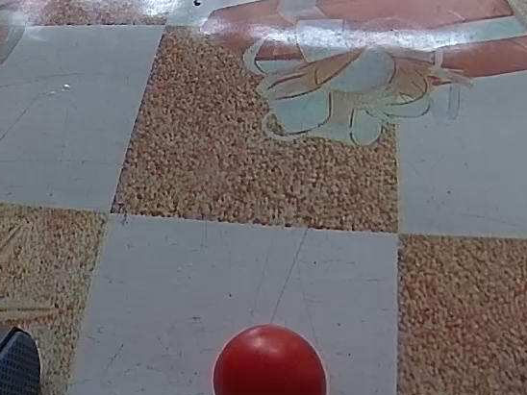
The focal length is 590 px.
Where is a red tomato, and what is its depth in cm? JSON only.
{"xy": [270, 382], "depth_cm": 9.5}
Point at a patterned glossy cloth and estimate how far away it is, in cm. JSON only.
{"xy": [414, 104], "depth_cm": 15.2}
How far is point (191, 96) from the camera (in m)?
0.15
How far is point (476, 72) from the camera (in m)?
0.16
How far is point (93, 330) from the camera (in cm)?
11.6
